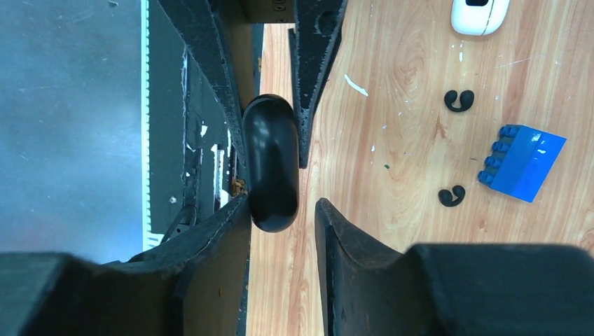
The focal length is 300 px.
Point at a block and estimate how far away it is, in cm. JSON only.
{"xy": [527, 147], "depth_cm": 27.1}
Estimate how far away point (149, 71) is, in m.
0.382
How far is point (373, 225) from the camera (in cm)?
34.8
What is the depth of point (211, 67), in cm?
12.1
